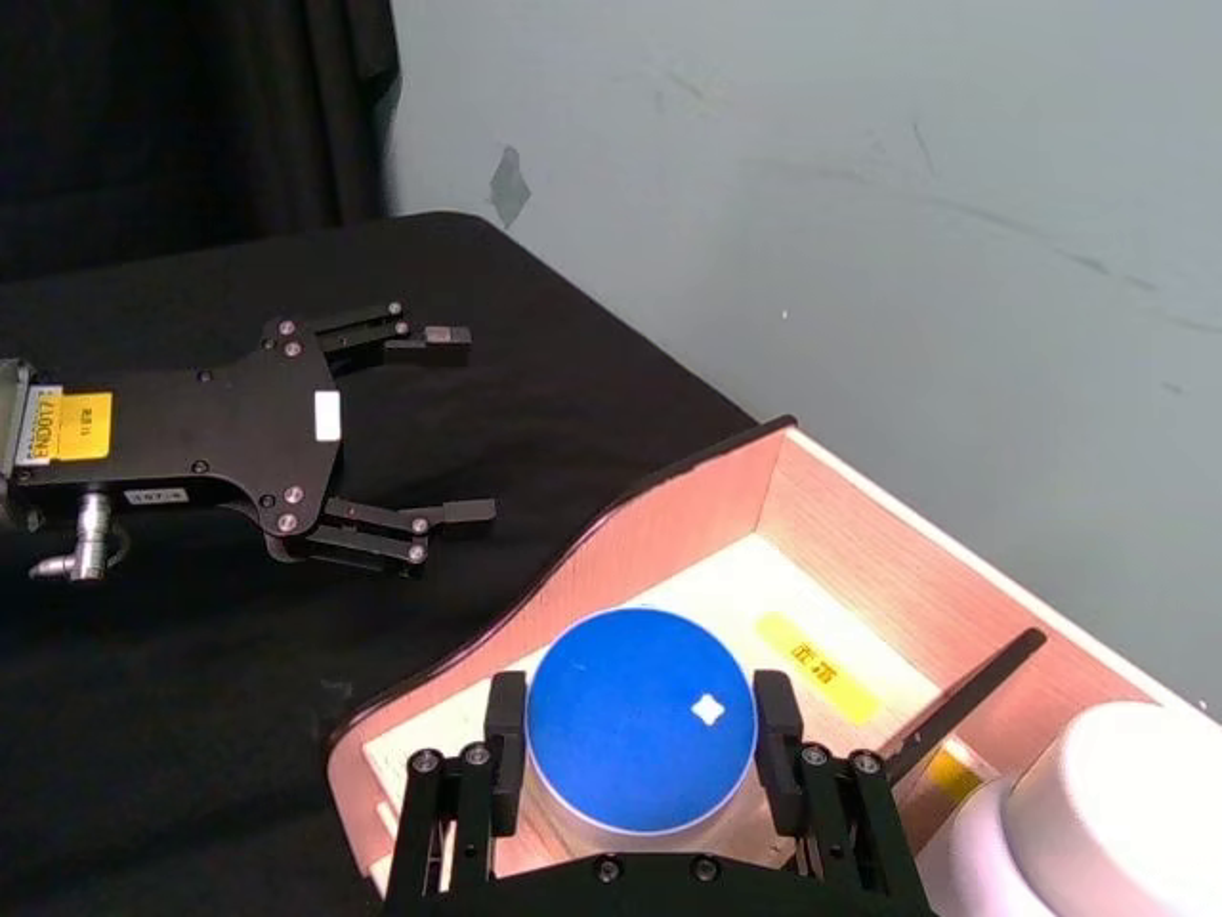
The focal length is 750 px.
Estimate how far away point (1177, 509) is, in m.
0.329
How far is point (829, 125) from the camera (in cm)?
40.5
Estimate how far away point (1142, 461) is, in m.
0.335
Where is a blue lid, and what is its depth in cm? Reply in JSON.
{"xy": [638, 707], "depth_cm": 15.2}
